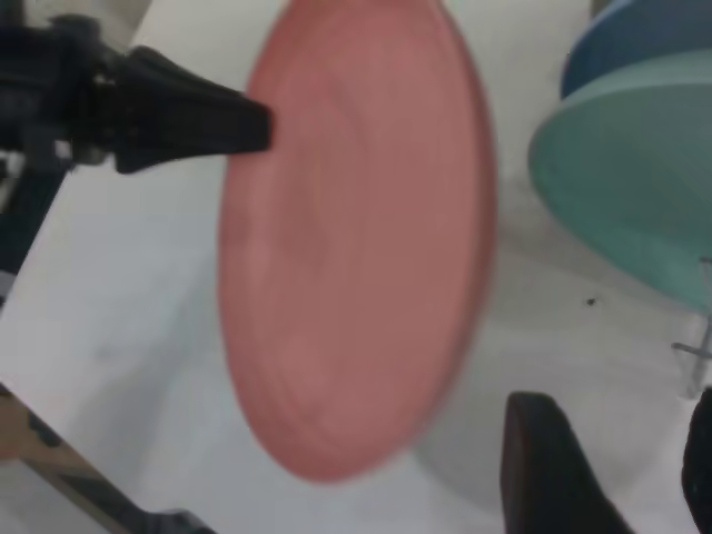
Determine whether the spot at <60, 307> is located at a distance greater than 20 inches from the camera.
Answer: Yes
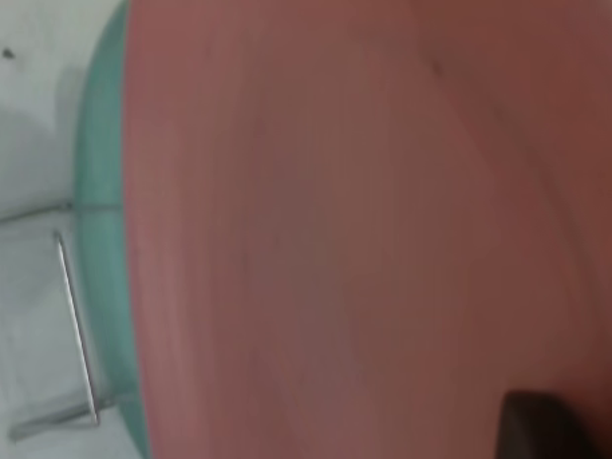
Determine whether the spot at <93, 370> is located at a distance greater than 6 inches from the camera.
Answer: Yes
